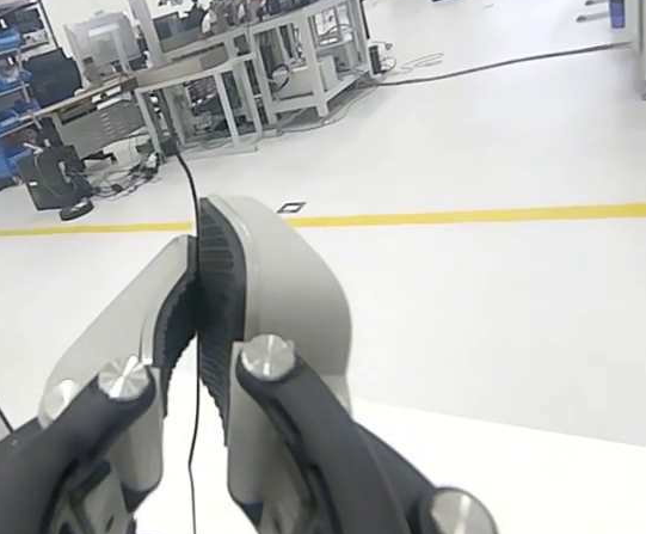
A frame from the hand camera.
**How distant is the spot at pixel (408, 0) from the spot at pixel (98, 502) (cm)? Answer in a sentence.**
As the crow flies, the spot at pixel (98, 502) to the spot at pixel (408, 0) is 681 centimetres.

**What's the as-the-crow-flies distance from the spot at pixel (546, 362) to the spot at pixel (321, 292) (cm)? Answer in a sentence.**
The straight-line distance between the spot at pixel (546, 362) and the spot at pixel (321, 292) is 149 centimetres.

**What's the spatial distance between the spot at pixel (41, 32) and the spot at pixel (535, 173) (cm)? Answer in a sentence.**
The spot at pixel (535, 173) lies at a distance from the spot at pixel (41, 32) of about 420 centimetres.

